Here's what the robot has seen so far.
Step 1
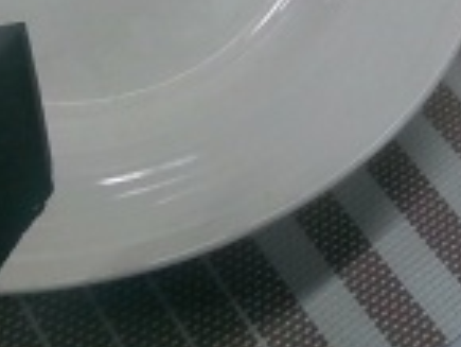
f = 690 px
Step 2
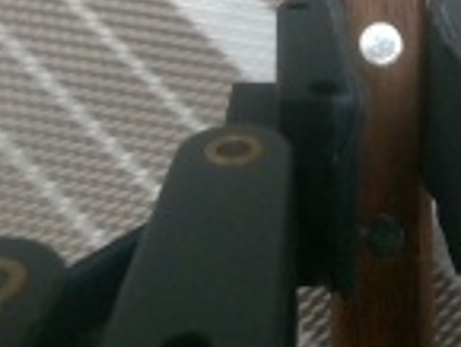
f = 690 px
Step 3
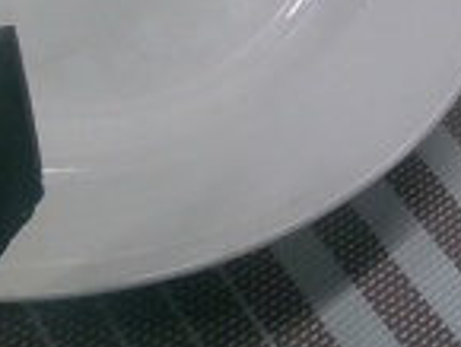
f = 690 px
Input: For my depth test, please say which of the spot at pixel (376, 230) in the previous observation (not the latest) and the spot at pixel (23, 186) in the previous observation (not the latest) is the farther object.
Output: The spot at pixel (23, 186) in the previous observation (not the latest)
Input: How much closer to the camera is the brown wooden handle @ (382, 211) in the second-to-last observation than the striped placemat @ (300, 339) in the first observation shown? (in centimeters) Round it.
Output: 6 centimeters
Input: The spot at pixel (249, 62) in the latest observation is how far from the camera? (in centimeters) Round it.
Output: About 17 centimeters
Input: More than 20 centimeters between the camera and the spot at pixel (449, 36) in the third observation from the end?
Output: No
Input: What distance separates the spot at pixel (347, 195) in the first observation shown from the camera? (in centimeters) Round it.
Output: About 17 centimeters
